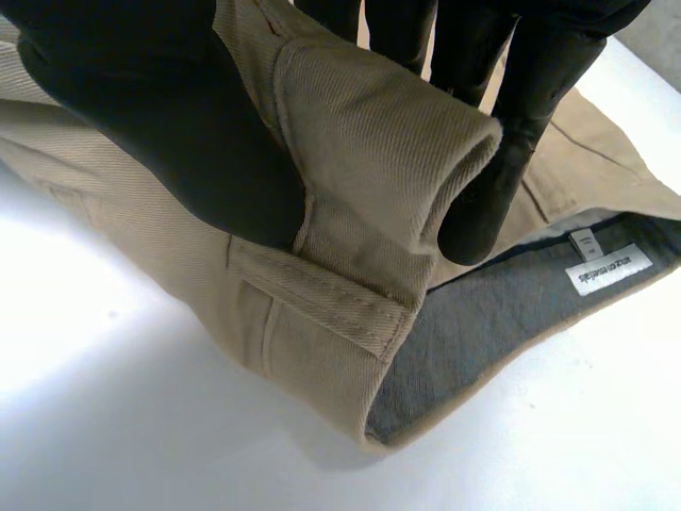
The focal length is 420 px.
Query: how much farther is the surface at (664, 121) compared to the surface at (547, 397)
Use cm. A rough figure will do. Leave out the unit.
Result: 29
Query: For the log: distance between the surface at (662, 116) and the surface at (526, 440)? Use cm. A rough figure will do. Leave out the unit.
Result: 49
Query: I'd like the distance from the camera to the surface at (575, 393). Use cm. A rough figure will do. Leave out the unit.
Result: 19
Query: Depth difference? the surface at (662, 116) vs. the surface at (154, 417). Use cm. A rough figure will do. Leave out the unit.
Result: 35
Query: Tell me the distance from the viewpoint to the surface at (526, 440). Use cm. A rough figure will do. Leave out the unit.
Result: 17
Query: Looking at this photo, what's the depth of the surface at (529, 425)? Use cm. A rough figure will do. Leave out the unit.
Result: 18
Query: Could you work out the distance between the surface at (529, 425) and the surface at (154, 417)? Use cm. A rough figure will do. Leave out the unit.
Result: 15
